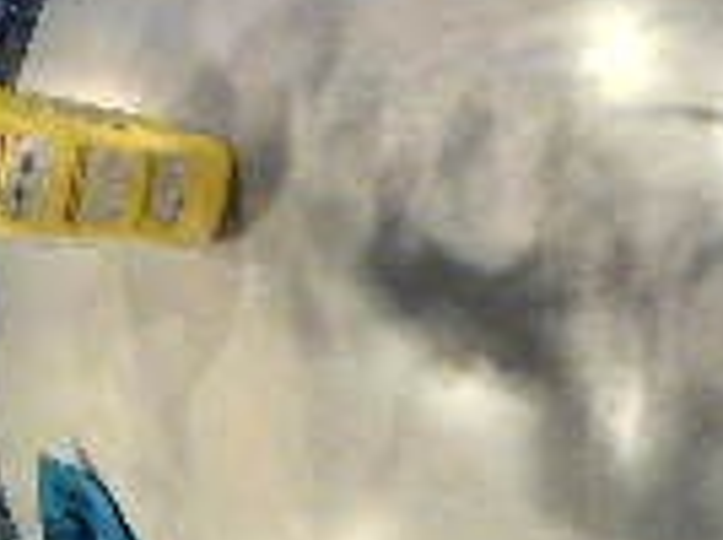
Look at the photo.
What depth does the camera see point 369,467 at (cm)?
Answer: 13.3 centimeters
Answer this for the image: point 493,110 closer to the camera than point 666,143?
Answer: no
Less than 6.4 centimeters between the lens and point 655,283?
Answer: no
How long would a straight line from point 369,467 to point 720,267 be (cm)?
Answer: 12.4 centimeters
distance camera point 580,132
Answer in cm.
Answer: 9.7 centimeters
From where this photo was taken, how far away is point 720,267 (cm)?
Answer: 7.7 centimeters
